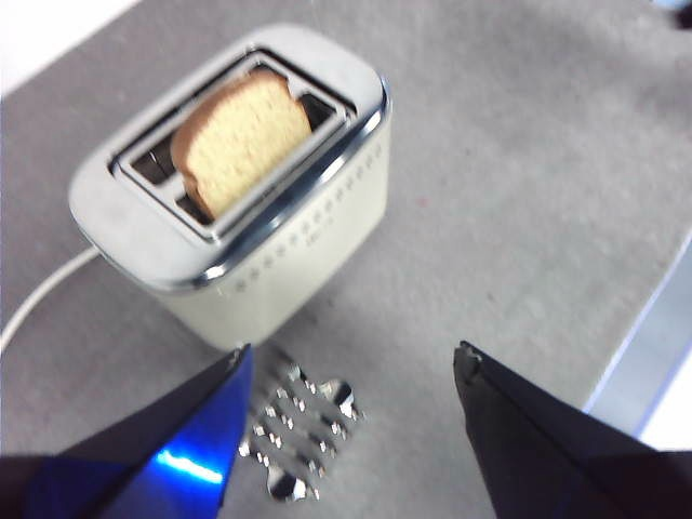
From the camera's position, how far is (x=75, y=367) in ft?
1.63

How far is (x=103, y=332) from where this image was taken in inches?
20.13

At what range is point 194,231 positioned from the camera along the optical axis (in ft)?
1.15

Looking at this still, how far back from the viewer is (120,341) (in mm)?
506

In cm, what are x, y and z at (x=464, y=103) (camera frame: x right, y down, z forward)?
(14.0, -20.0, 62.8)

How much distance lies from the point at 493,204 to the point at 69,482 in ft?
1.78

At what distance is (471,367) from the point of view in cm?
11.6

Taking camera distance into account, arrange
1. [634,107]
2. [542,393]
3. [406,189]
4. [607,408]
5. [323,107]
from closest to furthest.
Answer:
[542,393] < [323,107] < [607,408] < [406,189] < [634,107]

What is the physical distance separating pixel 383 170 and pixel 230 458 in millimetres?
372

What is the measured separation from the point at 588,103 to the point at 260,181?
46.3cm

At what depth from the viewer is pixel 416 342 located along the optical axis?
0.49 m

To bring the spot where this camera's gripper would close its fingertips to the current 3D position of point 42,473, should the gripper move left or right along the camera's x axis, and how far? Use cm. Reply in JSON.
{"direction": "left", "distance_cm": 3.5}

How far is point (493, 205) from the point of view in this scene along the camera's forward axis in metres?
0.56

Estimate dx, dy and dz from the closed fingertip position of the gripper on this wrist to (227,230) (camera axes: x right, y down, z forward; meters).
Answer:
(-0.091, -0.048, 0.219)

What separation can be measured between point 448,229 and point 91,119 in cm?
47.2

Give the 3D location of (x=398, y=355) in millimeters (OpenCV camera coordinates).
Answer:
(44, 95, 489)

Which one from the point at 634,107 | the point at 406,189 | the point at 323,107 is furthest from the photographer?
the point at 634,107

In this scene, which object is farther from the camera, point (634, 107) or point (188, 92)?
point (634, 107)

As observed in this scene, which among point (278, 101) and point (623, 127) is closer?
point (278, 101)

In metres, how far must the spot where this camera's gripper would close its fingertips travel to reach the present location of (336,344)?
0.37

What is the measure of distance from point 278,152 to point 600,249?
0.36 meters

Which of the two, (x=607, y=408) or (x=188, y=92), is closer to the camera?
(x=188, y=92)

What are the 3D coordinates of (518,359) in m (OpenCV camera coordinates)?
(0.161, 0.098, 0.483)

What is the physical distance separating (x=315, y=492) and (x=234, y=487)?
73 mm

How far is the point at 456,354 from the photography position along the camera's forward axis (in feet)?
0.43

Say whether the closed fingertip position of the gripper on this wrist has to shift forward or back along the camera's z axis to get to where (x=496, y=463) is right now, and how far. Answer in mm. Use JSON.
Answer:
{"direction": "back", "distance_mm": 27}

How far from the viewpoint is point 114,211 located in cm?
36.1
